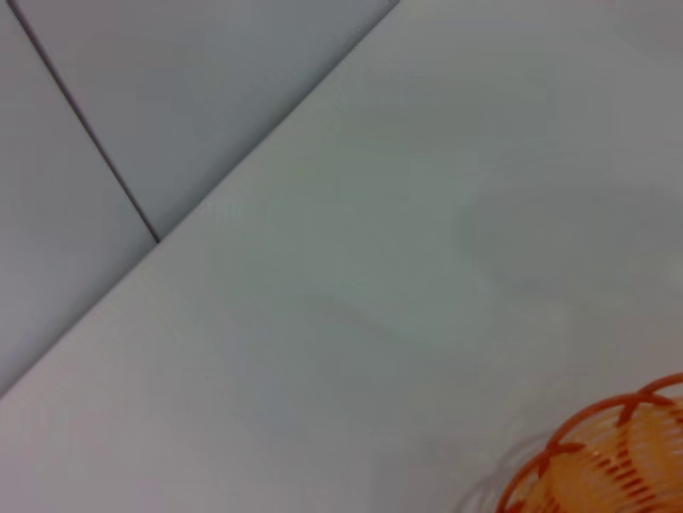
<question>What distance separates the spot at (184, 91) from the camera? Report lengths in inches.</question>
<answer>12.7 inches</answer>
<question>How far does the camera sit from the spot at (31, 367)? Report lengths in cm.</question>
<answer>32.1 centimeters</answer>
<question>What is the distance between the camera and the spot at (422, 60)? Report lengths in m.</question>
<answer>0.403 meters</answer>
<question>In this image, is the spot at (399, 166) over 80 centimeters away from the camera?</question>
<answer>nope</answer>
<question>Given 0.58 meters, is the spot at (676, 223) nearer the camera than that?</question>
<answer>yep</answer>
